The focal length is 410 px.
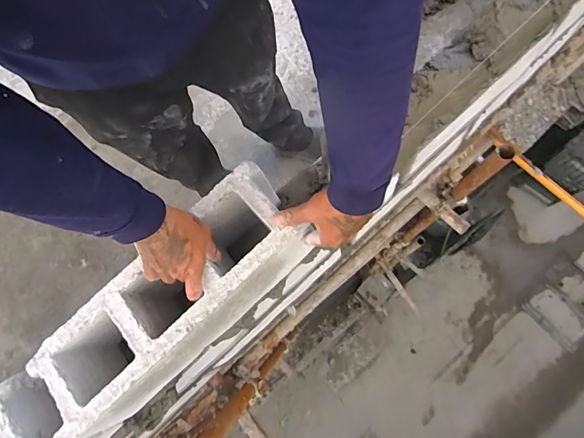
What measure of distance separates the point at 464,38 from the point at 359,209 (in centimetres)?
47.2

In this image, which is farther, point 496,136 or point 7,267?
point 496,136

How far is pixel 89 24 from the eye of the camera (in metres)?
0.263

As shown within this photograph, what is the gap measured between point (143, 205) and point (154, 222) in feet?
0.085

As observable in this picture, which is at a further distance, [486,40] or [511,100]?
[511,100]

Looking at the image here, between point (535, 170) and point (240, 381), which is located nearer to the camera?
point (240, 381)

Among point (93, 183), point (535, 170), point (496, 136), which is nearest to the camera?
point (93, 183)

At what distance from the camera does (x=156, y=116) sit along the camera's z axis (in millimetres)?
644

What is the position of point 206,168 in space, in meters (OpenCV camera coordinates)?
(-0.191, -0.117, 0.904)

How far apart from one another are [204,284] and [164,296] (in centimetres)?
17.2

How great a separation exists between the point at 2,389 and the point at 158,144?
1.336 feet

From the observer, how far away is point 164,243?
45.6cm

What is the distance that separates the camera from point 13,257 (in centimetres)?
121.0

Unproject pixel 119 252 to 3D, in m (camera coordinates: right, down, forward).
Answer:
(-0.494, 0.089, 1.175)

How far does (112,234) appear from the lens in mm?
401

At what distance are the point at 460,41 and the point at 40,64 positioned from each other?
674 mm

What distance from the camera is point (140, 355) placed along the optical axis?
51.5 cm

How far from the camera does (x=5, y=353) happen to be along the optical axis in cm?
115.7

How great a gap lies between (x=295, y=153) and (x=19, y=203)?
2.939 ft

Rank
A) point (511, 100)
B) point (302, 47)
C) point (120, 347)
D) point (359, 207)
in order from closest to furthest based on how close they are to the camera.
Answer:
1. point (359, 207)
2. point (120, 347)
3. point (511, 100)
4. point (302, 47)

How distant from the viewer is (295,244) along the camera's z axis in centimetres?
56.4

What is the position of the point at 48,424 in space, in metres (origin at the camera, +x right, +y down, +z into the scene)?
(-0.314, 0.260, 0.552)

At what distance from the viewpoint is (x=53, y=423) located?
1.836 ft
